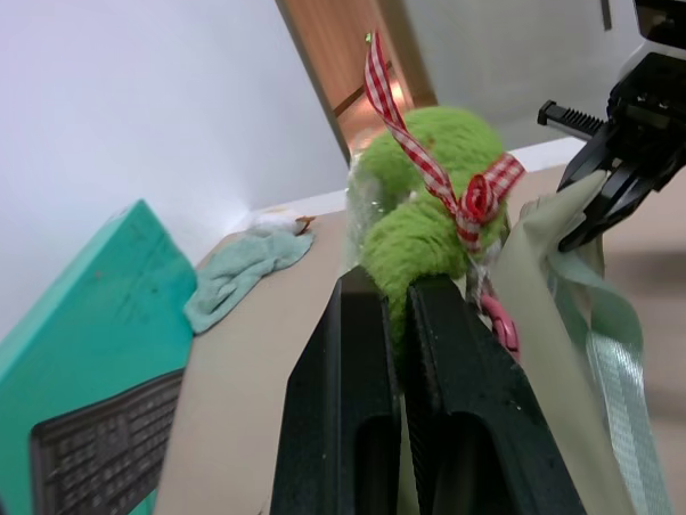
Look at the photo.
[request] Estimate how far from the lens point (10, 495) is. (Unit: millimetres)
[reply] Close to 262 mm.
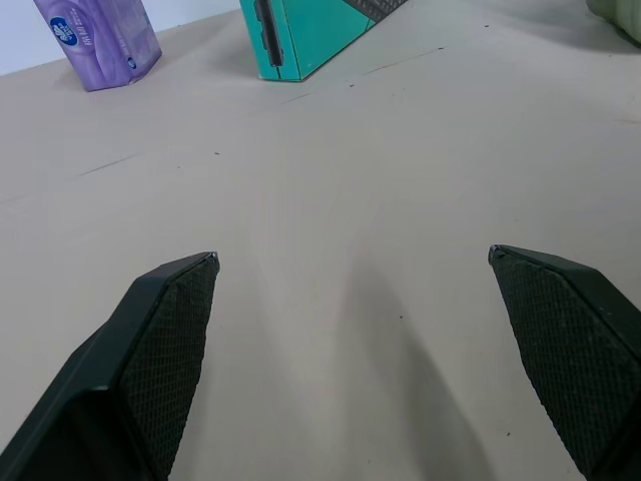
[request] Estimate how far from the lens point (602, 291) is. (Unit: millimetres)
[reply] Close to 69 mm.
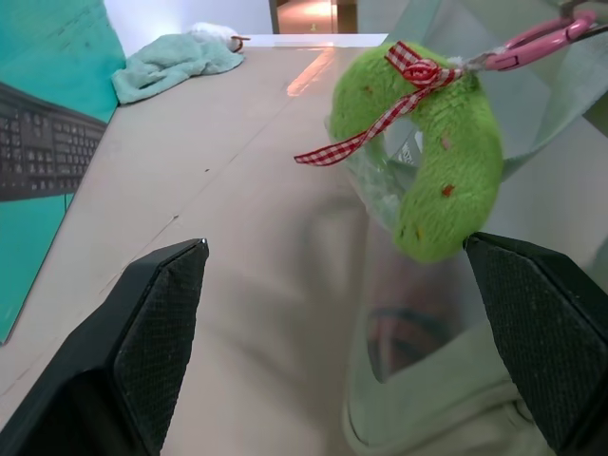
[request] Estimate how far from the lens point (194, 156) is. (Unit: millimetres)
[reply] Close to 373 mm.
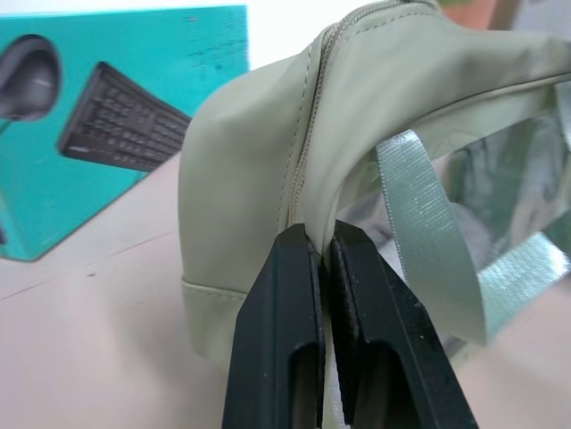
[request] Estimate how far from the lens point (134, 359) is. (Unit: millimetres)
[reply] Close to 197 mm.
